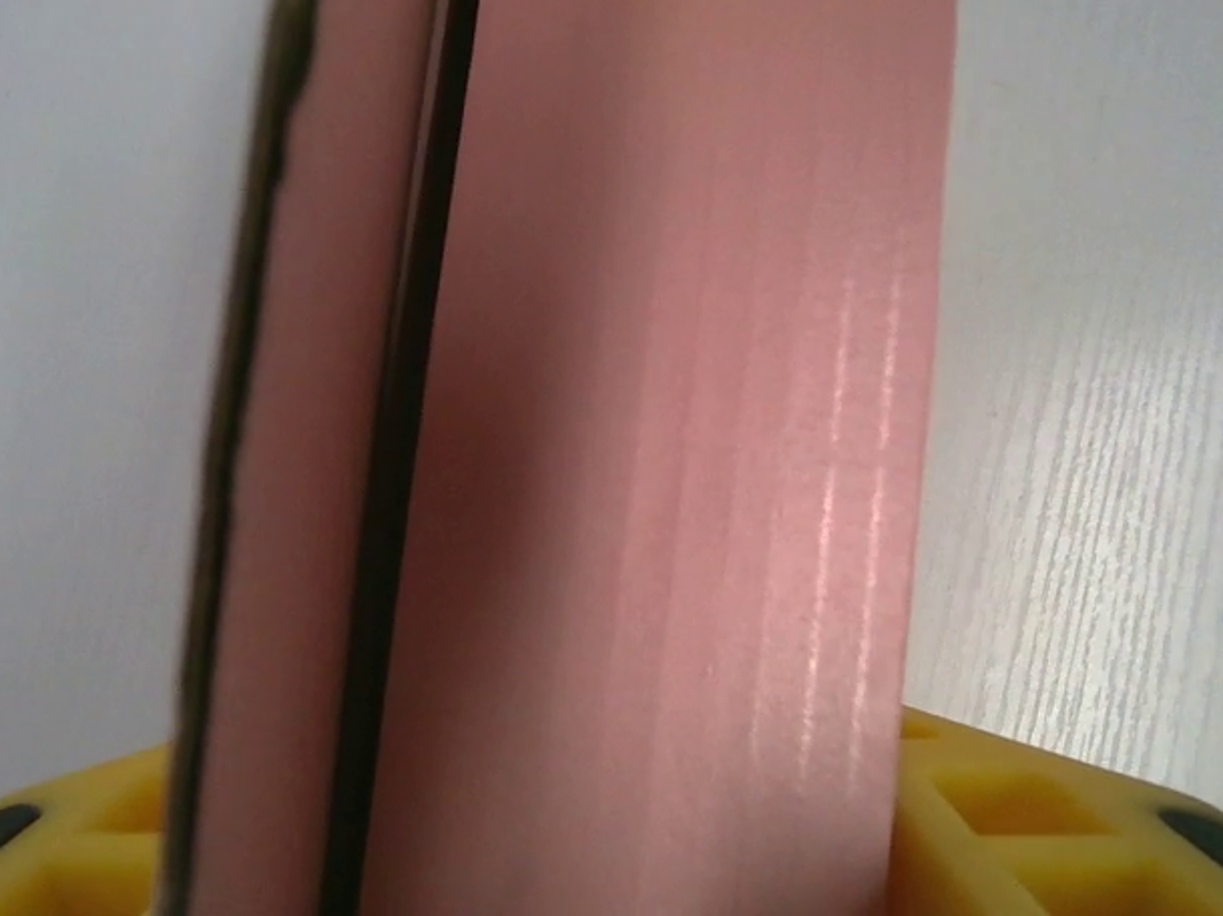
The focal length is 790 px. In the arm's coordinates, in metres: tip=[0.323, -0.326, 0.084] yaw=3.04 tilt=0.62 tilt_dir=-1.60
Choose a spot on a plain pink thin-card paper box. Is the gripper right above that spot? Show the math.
Plain pink thin-card paper box: at (661, 454)
Where the gripper would land: (609, 726)
Gap right in the picture ≈ 0.005 m
Gap up in the picture ≈ 0.029 m
Picture right, in the arm's axes = (cos(yaw), sin(yaw)) = (cos(3.04), sin(3.04)) = (-0.995, 0.101)
Picture up, in the arm's axes = (-sin(yaw), cos(yaw)) = (-0.101, -0.995)
Move = gap right × picture right + gap up × picture up = 0.005 × (-0.995, 0.101) + 0.029 × (-0.101, -0.995) = (-0.008, -0.028) m
New position = tip + move = (0.323, -0.326) + (-0.008, -0.028) = (0.315, -0.354) m
Length of the move = √((-0.008)² + (-0.028)²) = 0.029 m
Lined up (within 0.02 m)? 0.029 ≥ 0.02, so no
